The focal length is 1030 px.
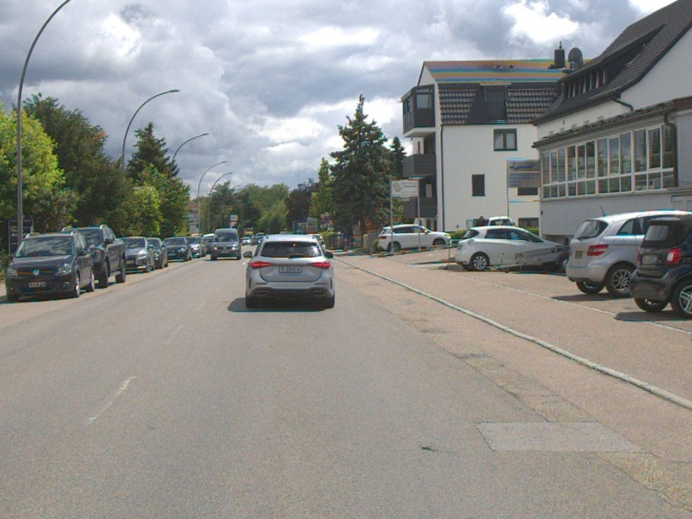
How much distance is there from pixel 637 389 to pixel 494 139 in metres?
58.7

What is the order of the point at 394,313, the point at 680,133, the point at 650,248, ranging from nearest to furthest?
the point at 650,248 < the point at 394,313 < the point at 680,133

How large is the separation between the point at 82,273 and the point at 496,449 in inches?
821

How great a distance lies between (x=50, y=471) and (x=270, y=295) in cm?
1331

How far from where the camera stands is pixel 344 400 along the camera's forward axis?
9524 mm

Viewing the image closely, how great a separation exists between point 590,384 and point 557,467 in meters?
3.79

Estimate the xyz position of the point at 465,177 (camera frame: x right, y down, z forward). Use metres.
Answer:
(7.81, -5.11, 67.77)

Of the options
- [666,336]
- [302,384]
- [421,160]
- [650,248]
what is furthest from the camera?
[421,160]

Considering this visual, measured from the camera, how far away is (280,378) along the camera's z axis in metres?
10.8

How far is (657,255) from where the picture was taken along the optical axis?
1669 cm

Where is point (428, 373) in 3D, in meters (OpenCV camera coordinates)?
(0.89, 1.16, 11.17)

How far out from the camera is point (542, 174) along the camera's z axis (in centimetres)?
4231

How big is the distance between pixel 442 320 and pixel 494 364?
6048 millimetres

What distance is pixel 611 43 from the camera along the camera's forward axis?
61660mm

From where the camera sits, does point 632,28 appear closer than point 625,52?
No

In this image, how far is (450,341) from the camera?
47.4ft

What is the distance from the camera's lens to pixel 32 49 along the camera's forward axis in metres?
35.7

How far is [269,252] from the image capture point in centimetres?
2011

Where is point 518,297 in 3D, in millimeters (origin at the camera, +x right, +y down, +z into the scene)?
(3611, 754, 21910)

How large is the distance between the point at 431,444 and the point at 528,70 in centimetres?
6658

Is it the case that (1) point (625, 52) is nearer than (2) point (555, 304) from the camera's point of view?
No

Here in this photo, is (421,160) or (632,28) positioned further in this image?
(421,160)

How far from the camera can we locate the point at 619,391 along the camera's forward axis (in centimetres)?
1007
